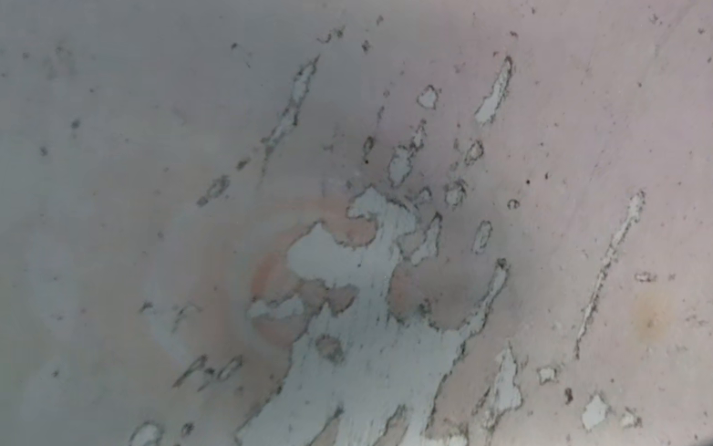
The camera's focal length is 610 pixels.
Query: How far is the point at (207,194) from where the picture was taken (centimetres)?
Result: Approx. 13.5 cm
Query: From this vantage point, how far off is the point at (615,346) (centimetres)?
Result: Approx. 14.4 cm
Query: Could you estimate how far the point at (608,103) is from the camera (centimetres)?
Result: Approx. 14.3 cm
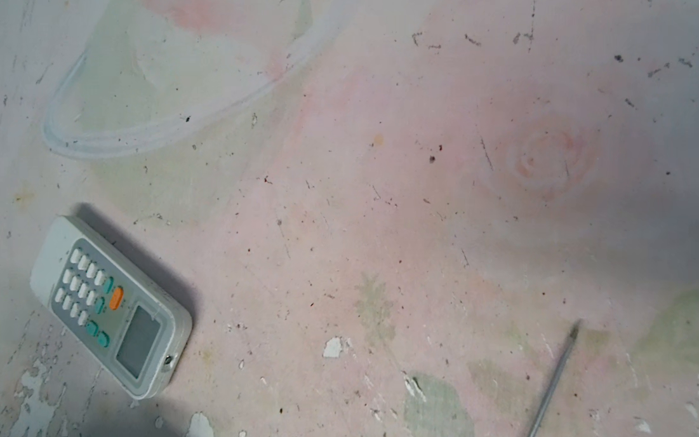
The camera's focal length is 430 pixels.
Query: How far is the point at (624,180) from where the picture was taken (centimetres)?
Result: Approx. 17.4 cm
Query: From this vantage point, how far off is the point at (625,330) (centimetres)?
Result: Approx. 16.7 cm
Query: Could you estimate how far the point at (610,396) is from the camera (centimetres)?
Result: Approx. 16.6 cm
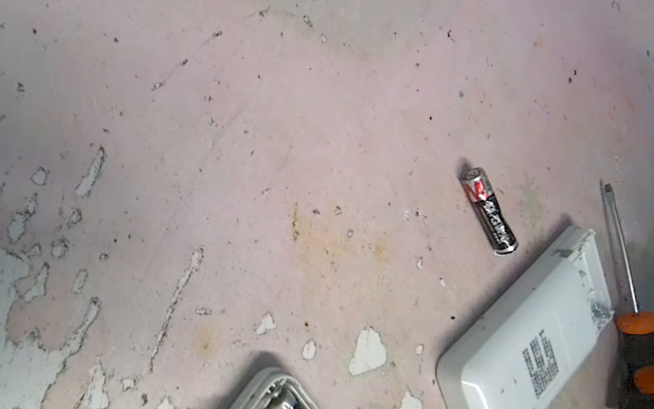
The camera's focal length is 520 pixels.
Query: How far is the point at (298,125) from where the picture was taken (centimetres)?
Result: Approx. 21.0 cm
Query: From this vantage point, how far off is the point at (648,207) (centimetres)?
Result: Approx. 40.3 cm
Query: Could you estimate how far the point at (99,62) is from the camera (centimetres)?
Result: Approx. 15.6 cm
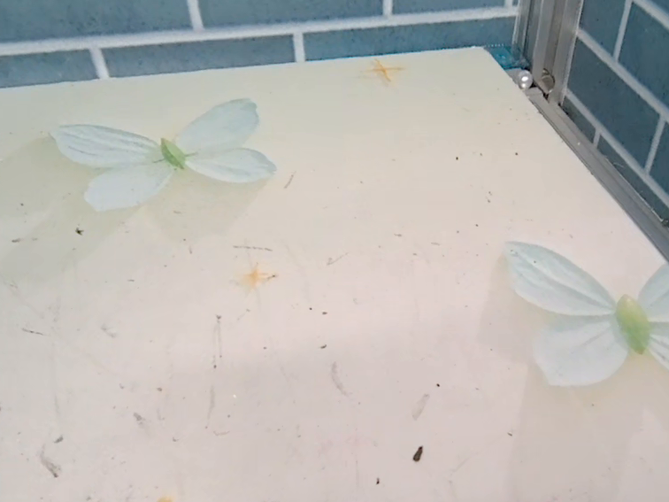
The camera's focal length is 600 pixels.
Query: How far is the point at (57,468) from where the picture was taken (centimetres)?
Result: Approx. 20.4 cm
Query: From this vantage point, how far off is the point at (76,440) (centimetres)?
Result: Approx. 21.1 cm
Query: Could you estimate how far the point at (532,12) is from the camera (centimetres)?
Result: Approx. 45.3 cm
